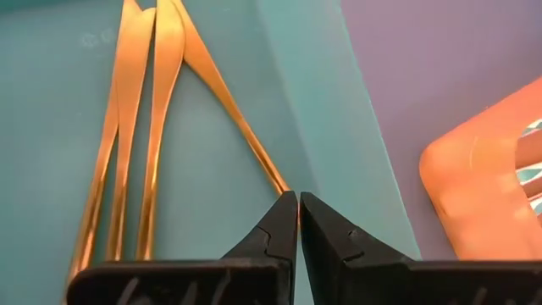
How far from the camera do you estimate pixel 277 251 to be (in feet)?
0.200

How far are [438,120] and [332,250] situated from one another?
0.171 m

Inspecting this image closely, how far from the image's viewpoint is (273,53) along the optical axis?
0.540ft

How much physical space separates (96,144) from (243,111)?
79 mm

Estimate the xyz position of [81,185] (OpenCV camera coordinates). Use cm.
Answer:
(-9.8, 1.5, 13.8)

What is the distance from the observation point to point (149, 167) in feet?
0.478

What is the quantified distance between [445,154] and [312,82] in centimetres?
9.7

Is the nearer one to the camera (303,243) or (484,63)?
(303,243)

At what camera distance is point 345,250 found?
6.2cm

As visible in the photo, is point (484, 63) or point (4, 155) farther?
point (484, 63)

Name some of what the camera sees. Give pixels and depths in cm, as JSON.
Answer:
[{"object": "gold silverware", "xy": [158, 110], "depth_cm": 14.8}]

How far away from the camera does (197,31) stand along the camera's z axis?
0.154 m

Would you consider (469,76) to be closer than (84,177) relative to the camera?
No

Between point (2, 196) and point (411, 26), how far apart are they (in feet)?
0.864

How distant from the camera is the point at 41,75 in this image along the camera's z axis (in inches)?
5.43

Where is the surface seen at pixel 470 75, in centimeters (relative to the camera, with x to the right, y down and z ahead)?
(14.7, -5.9, 20.2)

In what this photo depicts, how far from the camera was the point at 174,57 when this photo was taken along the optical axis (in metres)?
0.149

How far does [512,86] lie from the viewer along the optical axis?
0.210 meters
